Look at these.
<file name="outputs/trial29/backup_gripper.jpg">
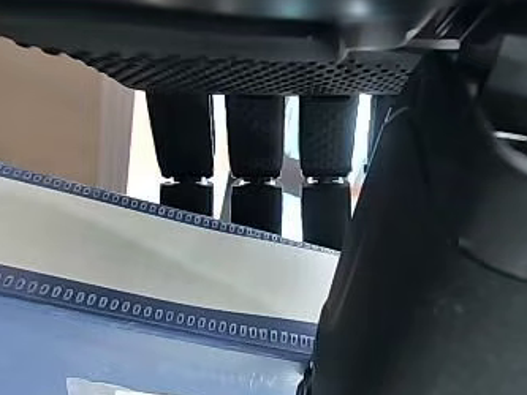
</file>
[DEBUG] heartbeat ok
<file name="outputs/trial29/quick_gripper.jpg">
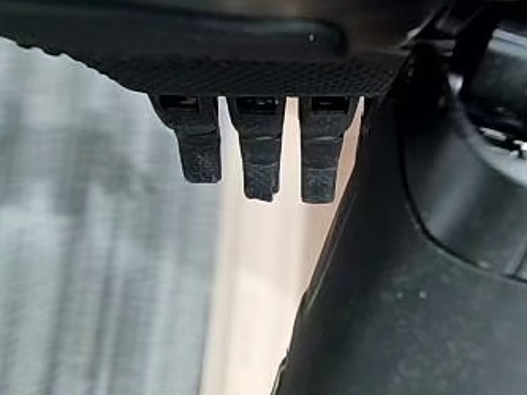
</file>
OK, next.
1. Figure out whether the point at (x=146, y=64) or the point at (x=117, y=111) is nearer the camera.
The point at (x=146, y=64).
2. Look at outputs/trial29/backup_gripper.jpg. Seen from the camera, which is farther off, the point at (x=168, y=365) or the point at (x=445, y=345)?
The point at (x=168, y=365).
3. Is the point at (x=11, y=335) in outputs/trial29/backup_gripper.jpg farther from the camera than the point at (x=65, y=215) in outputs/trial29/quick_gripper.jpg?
No.
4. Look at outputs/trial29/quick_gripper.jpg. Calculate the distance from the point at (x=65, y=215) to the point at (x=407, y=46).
Approx. 60.8 centimeters.
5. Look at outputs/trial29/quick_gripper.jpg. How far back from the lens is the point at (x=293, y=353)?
Approx. 8.2 centimeters.
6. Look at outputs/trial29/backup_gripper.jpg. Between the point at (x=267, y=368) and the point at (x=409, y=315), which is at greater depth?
The point at (x=267, y=368).
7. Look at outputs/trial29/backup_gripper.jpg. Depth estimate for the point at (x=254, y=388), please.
Approx. 11.8 centimeters.
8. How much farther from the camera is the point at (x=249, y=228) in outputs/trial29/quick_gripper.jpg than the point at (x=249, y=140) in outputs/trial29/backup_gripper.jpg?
53.0 centimeters.
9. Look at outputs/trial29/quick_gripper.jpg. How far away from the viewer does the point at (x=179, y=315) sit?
Approx. 67.3 centimeters.
